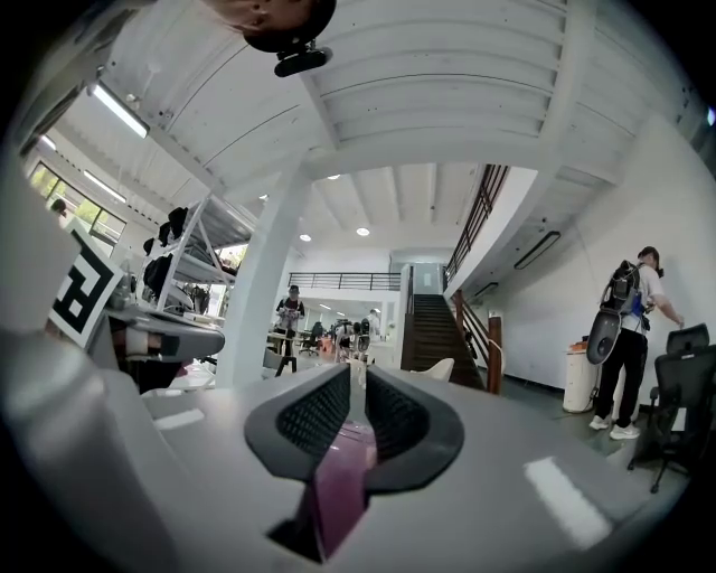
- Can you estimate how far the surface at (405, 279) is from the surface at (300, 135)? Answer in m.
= 2.52
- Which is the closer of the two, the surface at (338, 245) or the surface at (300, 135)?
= surface at (300, 135)
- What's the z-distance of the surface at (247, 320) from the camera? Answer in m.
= 0.96
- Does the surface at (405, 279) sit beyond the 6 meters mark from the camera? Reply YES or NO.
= NO
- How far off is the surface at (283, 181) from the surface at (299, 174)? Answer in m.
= 0.16
